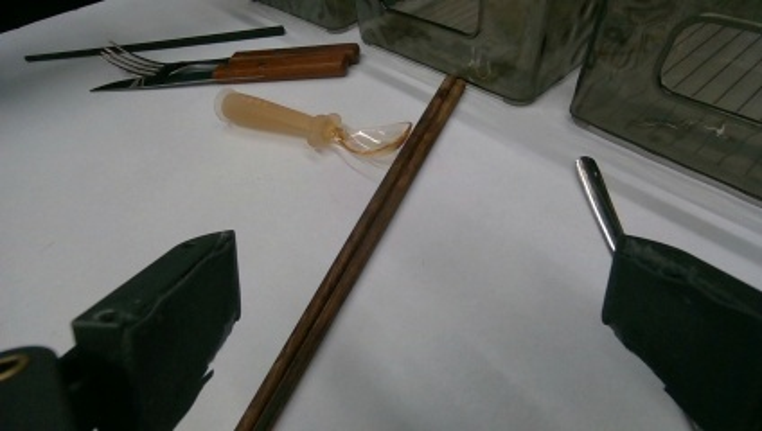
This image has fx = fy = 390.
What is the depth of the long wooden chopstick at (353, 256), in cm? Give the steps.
True span: about 1.2 cm
Opposite edges: (341, 249), (366, 264)
Span in the image = sqrt((366 - 341)^2 + (264 - 249)^2) = 29 px
Distance = focal length * true span / span in the image = 390 * 1.2 / 29 = 16.1 cm
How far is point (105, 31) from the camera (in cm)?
39.1
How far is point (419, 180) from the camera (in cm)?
19.1
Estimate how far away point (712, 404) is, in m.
0.06
